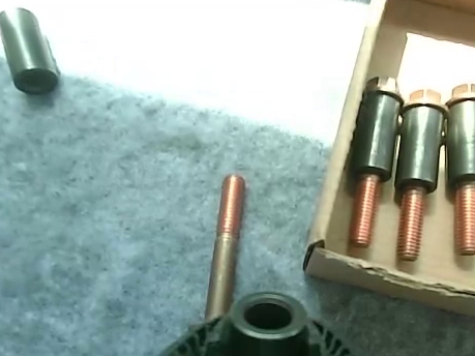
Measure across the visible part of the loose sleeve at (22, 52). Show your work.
Physical size ≈ 1.9 cm
Edges: (5, 57), (49, 45)
Size in the image = sqrt((49 - 5)^2 + (57 - 45)^2) = 46 px
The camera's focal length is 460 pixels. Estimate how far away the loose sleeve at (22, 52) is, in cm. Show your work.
Depth = focal length * physical size / size in the image = 460 * 1.9 / 46 = 19.0 cm
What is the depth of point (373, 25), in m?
0.17
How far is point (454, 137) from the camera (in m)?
0.20
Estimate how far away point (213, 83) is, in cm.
21.9
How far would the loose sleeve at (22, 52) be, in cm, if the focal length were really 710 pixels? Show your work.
Depth = focal length * physical size / size in the image = 710 * 1.9 / 46 = 29.3 cm
